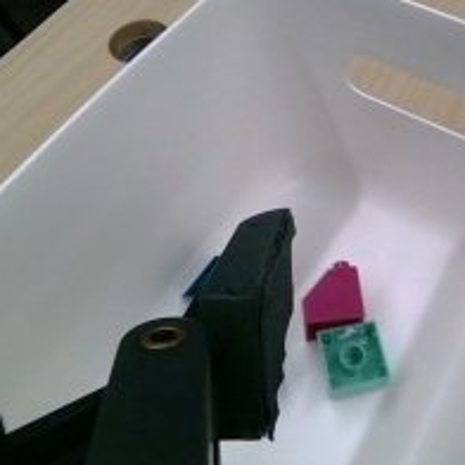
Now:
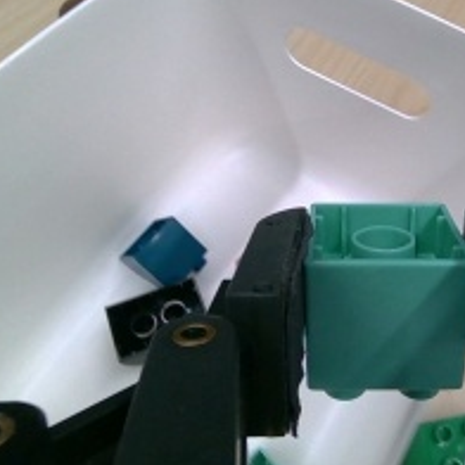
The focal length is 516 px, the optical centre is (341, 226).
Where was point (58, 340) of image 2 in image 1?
hidden
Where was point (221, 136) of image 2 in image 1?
[278, 165]
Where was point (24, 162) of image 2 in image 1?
[92, 215]
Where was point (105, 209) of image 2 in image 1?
[168, 250]
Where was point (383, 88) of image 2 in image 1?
[439, 103]
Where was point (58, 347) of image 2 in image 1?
hidden
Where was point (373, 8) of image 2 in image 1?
[443, 33]
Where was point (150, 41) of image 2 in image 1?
[209, 80]
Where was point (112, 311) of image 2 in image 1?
hidden
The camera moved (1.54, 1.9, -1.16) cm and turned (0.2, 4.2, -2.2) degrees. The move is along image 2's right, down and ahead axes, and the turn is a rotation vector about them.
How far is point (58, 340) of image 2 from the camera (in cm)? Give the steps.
Same point in image 1: hidden, so can't triangulate
Estimated depth ~ 27.3 cm
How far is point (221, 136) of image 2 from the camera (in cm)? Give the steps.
Same point in image 1: (278, 165)
Lens distortion: small
Without the rotation = (278, 165) rotated by (-0.2, -4.2, 2.2) degrees = (242, 163)
Shift in y = 163 - 136 = 27 px
Pixels from centre = 163 - 226 = -63 px
Depth = (focal length * move down - pixels from centre * move ahead) / shift = (516 * 1.9 - (-63) * (-1.16)) / 27 = (980.4 - 73.08) / 27 = 907.32 / 27 = 33.6 cm
